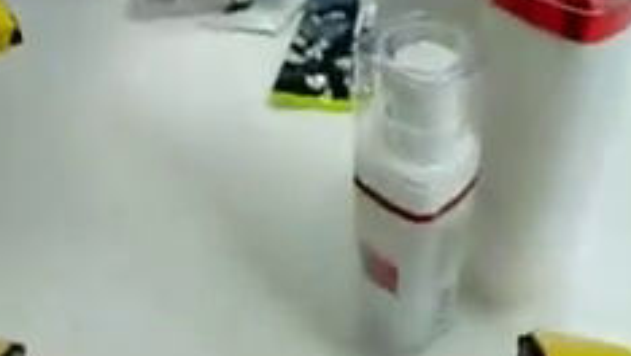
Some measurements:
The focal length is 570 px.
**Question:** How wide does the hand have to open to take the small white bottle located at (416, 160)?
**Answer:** 3.1 centimeters.

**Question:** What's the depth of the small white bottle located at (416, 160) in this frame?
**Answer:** 13.6 centimeters.

